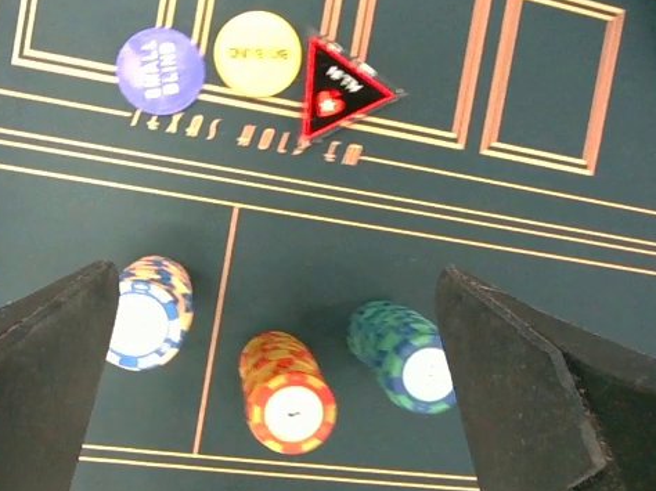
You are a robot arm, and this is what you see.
- Shove the purple small-blind button at pixel (158, 71) toward the yellow button at pixel (258, 54): does it go left or right in this picture?
- Right
- Does a push to the left in the image carry the yellow button at pixel (258, 54) away from or toward the purple small-blind button at pixel (158, 71)?
- Toward
